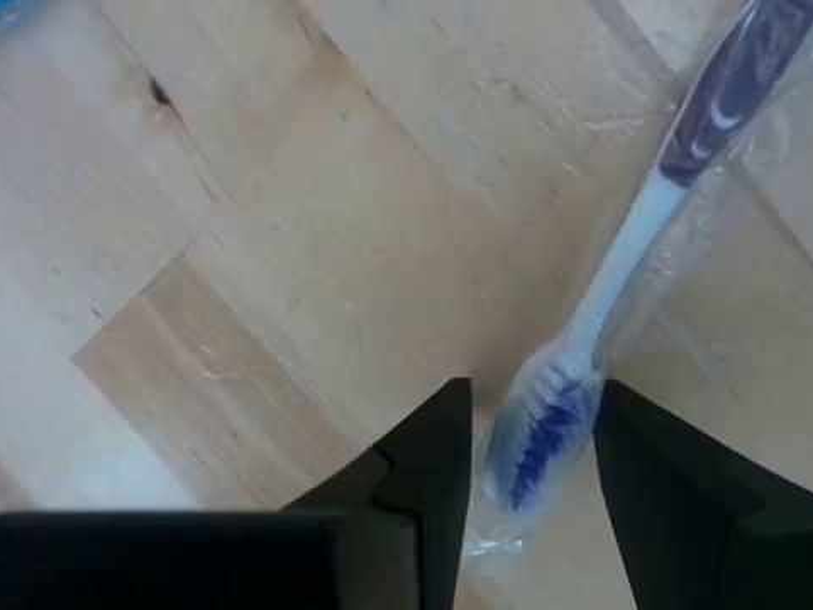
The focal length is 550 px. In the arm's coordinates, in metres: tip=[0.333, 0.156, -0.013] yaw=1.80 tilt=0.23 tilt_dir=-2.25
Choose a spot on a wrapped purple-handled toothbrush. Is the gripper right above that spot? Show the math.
Wrapped purple-handled toothbrush: pixel (617, 288)
Going straight down, the gripper lands at: (533, 400)
Offset right in the image ≈ 0.015 m
Offset up in the image ≈ 0.023 m
Image right, in the arm's axes = (cos(yaw), sin(yaw)) = (cos(1.80), sin(1.80)) = (-0.227, 0.974)
Image up, in the arm's axes = (-sin(yaw), cos(yaw)) = (-0.974, -0.227)
Move = offset right * image right + offset up * image up = 0.015 * (-0.227, 0.974) + 0.023 * (-0.974, -0.227) = (-0.026, 0.009) m
Goal = tip + move = (0.333, 0.156) + (-0.026, 0.009) = (0.307, 0.165) m
Distance to move = sqrt((-0.026)^2 + 0.009^2) = 0.028 m
Lined up (within 0.02 m)? 0.028 >= 0.02, so no
